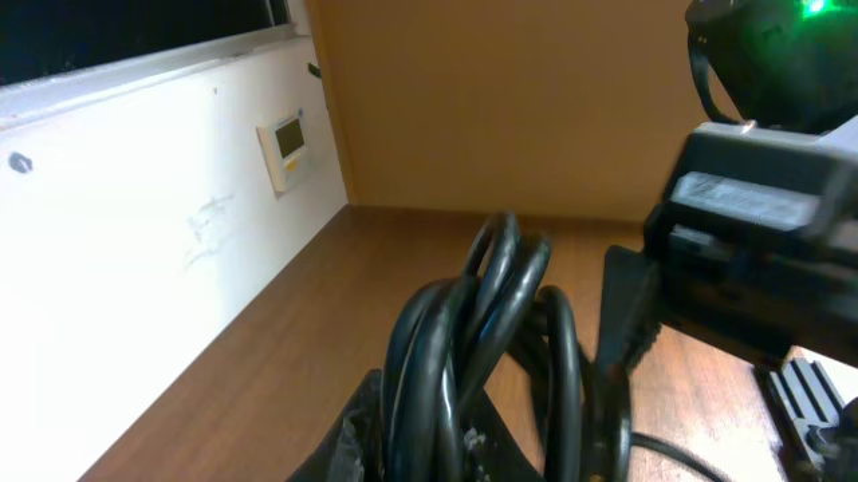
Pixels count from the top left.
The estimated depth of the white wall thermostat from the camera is 799 mm.
